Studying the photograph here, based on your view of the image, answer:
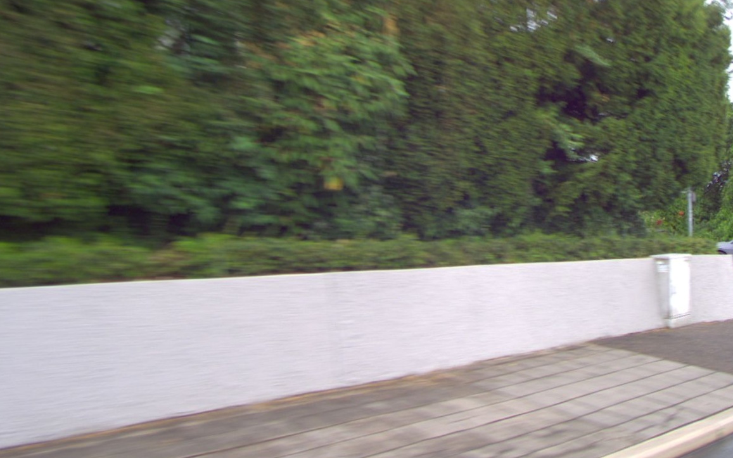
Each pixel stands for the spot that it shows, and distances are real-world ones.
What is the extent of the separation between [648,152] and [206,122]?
21.6 ft

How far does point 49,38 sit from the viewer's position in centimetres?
460

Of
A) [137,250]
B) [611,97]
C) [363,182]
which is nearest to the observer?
[137,250]

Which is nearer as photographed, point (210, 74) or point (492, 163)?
point (210, 74)

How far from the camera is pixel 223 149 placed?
542 cm

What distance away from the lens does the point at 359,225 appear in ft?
21.3

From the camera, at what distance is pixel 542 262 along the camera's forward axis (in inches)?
283

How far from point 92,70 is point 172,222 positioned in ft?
4.82

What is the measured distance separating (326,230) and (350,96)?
4.43 ft

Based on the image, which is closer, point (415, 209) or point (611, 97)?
point (415, 209)

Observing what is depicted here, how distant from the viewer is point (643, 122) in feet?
28.1

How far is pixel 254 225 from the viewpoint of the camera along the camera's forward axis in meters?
6.30

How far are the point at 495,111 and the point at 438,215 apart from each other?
4.37ft

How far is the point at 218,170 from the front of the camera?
5.58 metres

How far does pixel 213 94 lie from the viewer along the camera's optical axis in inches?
209

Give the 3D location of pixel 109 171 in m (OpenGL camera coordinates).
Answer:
(-1.93, 0.42, -5.03)

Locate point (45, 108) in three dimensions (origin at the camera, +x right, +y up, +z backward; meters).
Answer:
(-2.22, 0.81, -4.66)

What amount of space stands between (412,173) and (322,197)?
3.33 ft

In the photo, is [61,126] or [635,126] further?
[635,126]

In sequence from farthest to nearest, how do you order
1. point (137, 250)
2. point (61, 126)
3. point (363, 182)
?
point (363, 182), point (137, 250), point (61, 126)

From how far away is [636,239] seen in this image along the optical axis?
8852 millimetres

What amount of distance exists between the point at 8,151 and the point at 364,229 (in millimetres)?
3064

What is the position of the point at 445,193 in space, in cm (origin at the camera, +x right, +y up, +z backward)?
(91, 39, -712)
